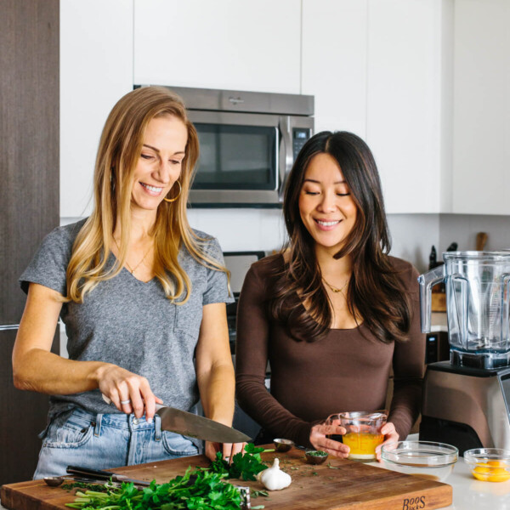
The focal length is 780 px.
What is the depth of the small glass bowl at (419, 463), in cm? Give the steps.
Endpoints: (381, 449), (455, 464)
Physical size ≈ 14.3 cm
Size in pixels = √((455 - 381)² + (464 - 449)²) = 76 px
Distance from the camera = focal length × physical size / size in pixels = 780 × 14.3 / 76 = 146.8 cm
